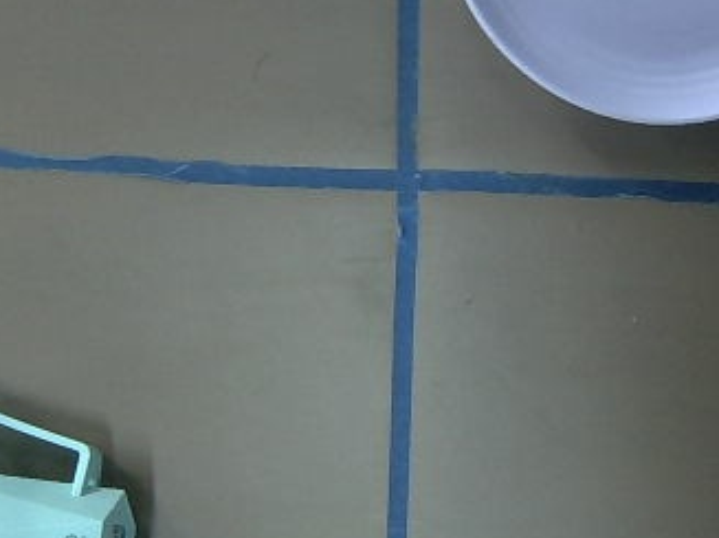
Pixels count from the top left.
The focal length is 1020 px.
**Please tell me the depth of pixel (471, 411) as seen from the camera. (in inches)**
about 19.8 in

**What depth does the camera see pixel (181, 499) at? (in inches)**
about 21.0 in

**In terms of distance from the camera, does pixel (119, 380) exceed pixel (513, 31)?**
yes

**Range to pixel (82, 293)? (in inches)**
about 20.6 in

